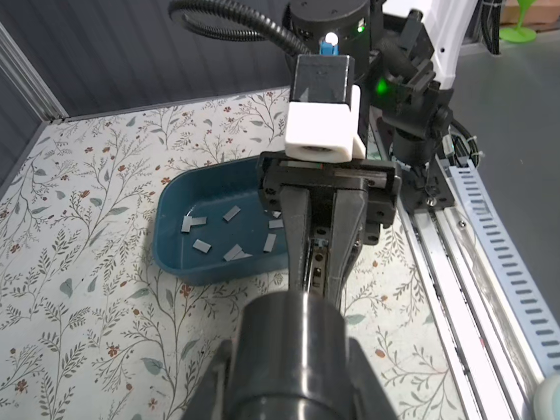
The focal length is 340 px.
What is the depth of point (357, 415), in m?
0.069
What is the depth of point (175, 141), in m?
0.672
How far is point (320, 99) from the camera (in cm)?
16.4
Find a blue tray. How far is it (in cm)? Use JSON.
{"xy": [178, 199], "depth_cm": 52.0}
